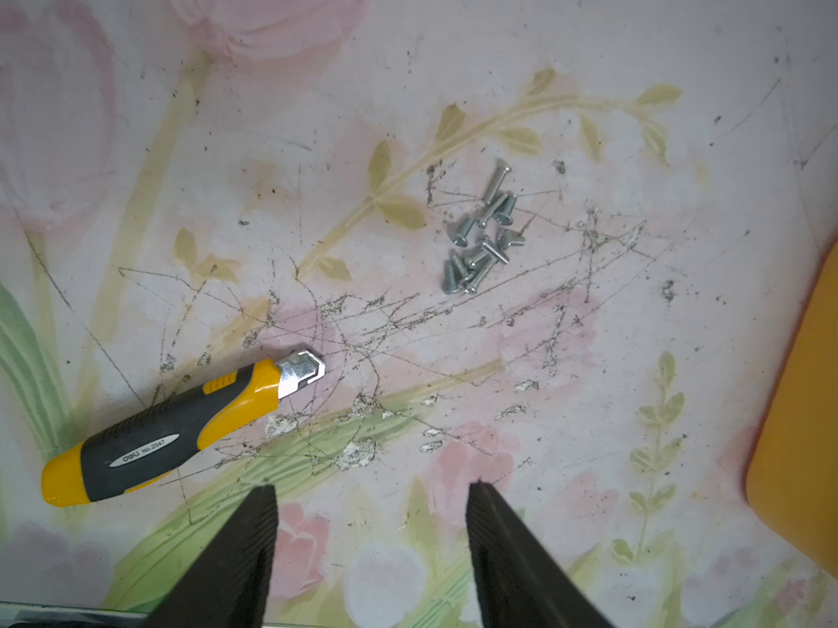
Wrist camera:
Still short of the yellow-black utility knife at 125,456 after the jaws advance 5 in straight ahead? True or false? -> False
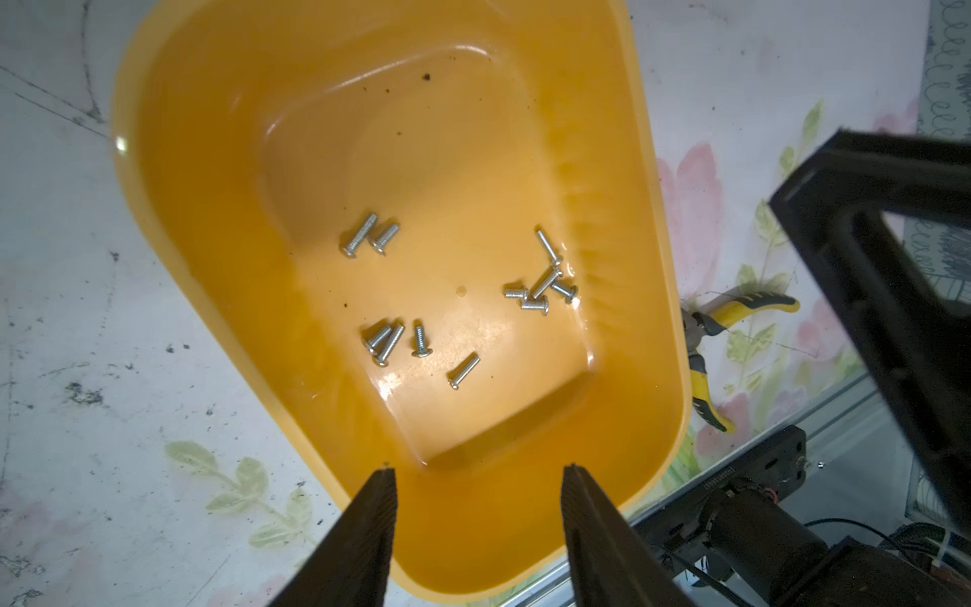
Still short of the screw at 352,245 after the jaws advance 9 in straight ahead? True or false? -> False
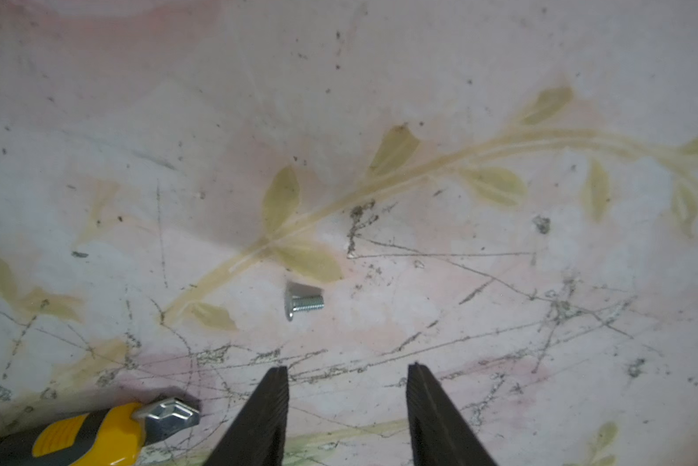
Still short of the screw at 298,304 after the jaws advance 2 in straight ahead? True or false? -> False
